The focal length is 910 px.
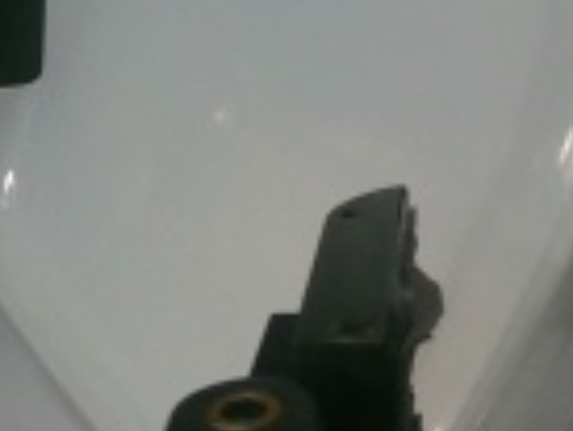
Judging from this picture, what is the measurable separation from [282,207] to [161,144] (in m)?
0.037

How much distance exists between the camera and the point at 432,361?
10.0cm

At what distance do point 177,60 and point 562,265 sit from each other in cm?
9.5

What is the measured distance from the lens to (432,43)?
0.126 metres

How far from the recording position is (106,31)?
18.3cm

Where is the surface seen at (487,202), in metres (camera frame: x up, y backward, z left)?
(0.001, -0.105, -0.024)

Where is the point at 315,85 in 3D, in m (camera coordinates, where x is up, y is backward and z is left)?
(0.020, -0.143, -0.005)

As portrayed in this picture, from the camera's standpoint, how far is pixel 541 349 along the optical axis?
96 mm

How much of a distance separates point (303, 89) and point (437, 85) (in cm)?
2.9

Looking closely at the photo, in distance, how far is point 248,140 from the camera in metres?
0.151

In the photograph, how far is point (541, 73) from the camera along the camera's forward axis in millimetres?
106

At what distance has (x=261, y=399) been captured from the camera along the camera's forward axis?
70 mm

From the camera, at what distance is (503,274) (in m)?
0.098

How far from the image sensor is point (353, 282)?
7.9 centimetres

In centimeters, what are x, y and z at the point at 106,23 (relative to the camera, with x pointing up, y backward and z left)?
(3.7, -18.4, 3.4)
